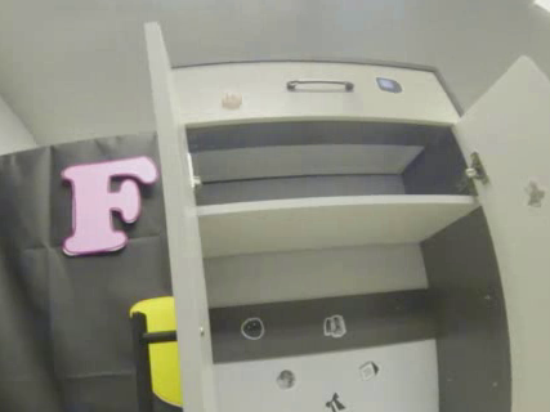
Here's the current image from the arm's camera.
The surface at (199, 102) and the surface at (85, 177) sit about 51.8 cm from each other.
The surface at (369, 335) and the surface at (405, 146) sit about 40.1 cm from each other.
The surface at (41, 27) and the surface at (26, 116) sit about 67.8 cm from each other.
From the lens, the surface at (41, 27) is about 133.7 cm away.
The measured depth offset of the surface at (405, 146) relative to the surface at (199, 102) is 21.4 cm.
